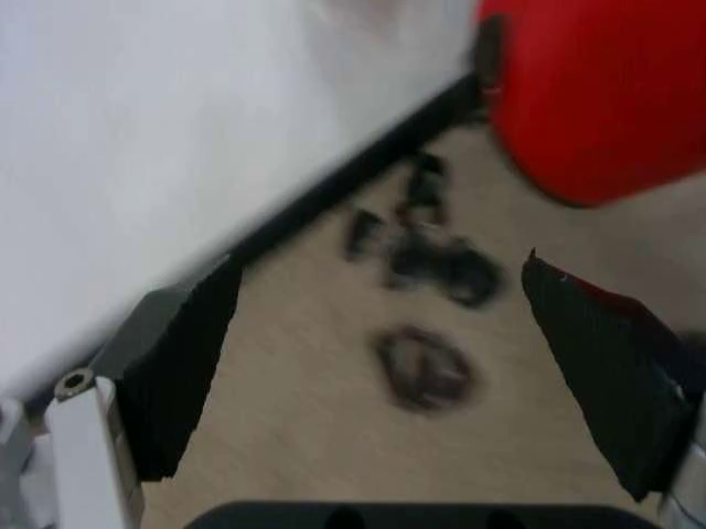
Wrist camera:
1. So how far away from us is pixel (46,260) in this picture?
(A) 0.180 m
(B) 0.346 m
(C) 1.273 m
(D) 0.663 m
(B)
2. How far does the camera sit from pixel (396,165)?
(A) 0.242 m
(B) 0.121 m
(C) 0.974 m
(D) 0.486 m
(D)
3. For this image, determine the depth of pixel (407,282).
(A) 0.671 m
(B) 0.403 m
(B)
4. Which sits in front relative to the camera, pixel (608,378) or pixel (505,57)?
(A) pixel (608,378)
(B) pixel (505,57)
(A)
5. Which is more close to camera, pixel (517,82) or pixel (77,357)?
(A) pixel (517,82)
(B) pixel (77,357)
(A)
